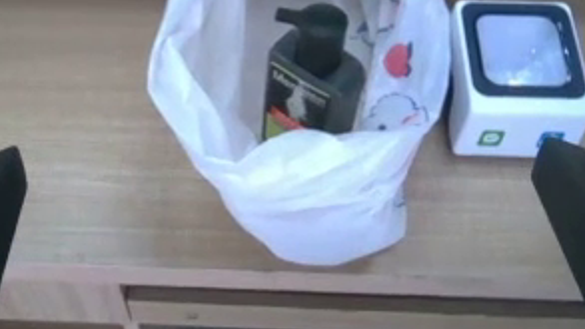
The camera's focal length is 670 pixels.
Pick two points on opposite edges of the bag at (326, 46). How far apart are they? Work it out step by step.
Physical size ≈ 20.7 cm
Edges: (169, 0), (445, 81)
Apparent size = √((445 − 169)² + (81 − 0)²) = 288 px
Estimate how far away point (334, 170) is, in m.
0.402
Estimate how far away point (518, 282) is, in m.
0.456
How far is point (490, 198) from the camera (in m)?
0.492
